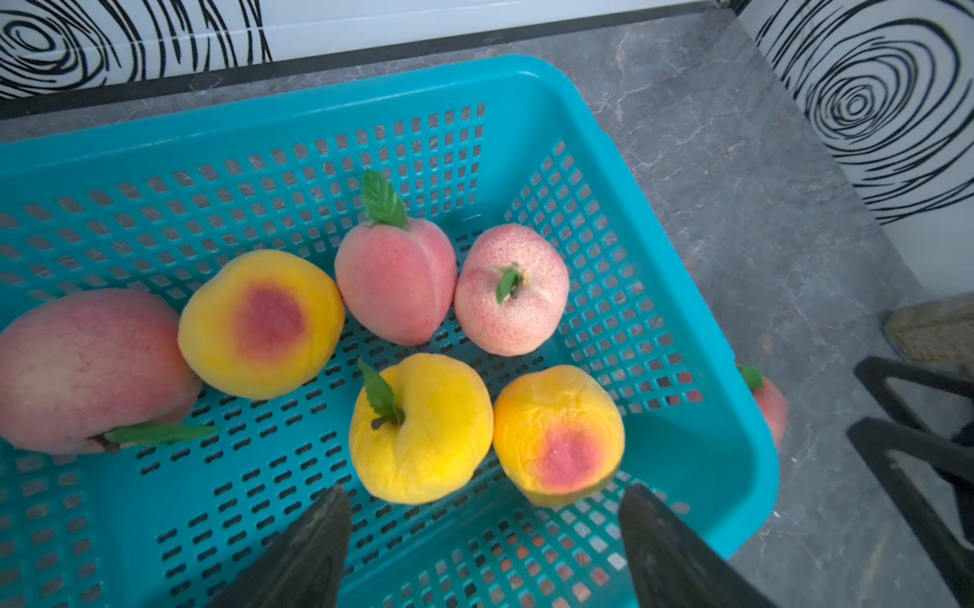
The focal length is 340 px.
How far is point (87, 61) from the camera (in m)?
0.259
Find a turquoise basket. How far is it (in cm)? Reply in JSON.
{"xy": [133, 203], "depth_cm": 15.8}
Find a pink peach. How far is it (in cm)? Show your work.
Location: (509, 326)
Endpoints: (489, 352), (534, 231)
Size in pixels = sqrt((534 - 489)^2 + (352 - 231)^2) = 129 px
Physical size: about 7.5 cm
Distance from the camera = focal length * physical size / size in pixels = 340 * 7.5 / 129 = 19.8 cm
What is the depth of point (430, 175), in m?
0.229
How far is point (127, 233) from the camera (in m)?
0.167
